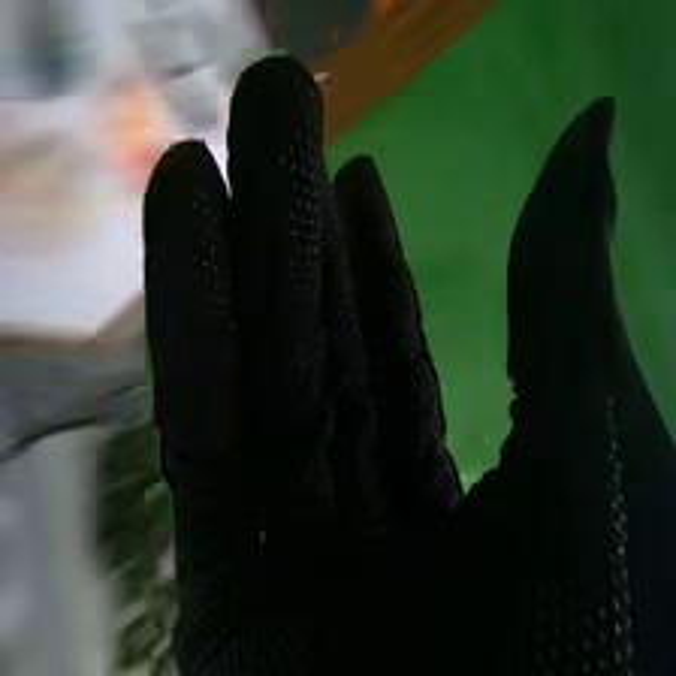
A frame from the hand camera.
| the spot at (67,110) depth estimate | 23.3 centimeters |
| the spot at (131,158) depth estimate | 28.7 centimeters |
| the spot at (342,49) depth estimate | 34.0 centimeters |
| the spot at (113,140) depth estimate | 26.7 centimeters |
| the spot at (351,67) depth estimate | 36.8 centimeters |
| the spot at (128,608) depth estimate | 265.0 centimeters |
